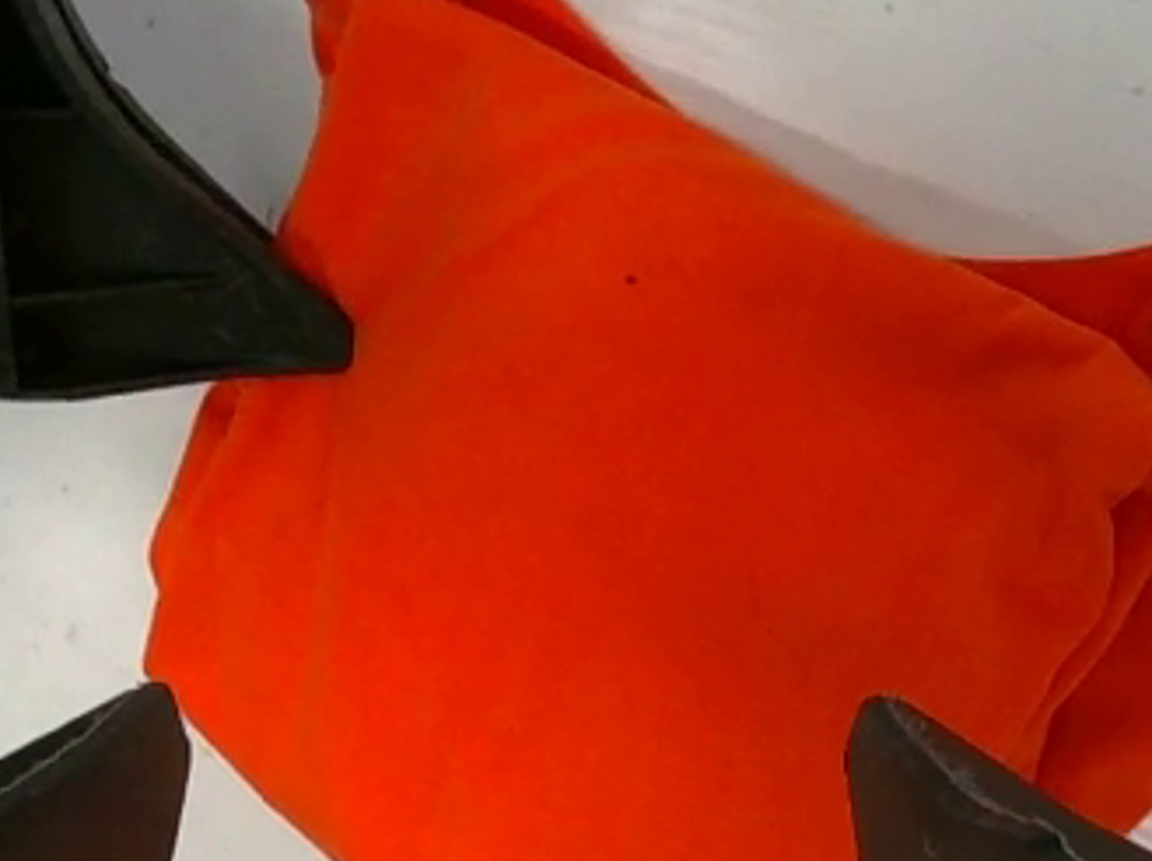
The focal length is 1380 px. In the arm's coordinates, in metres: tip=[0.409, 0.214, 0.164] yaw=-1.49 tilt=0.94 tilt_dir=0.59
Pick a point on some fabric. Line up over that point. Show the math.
Fabric: at (684, 463)
Spot straight below the gripper: (901, 609)
Gap right in the image: about -0.045 m
Gap up in the image: about 0.025 m
Image right, in the arm's axes = (cos(yaw), sin(yaw)) = (cos(-1.49), sin(-1.49)) = (0.081, -0.997)
Image up, in the arm's axes = (-sin(yaw), cos(yaw)) = (0.997, 0.081)
Move = gap right * image right + gap up * image up = -0.045 * (0.081, -0.997) + 0.025 * (0.997, 0.081) = (0.021, 0.047) m
Goal = tip + move = (0.409, 0.214) + (0.021, 0.047) = (0.430, 0.261) m
Distance to move = sqrt(0.021^2 + 0.047^2) = 0.051 m
Already lined up (within 0.02 m)? 0.051 >= 0.02, so no
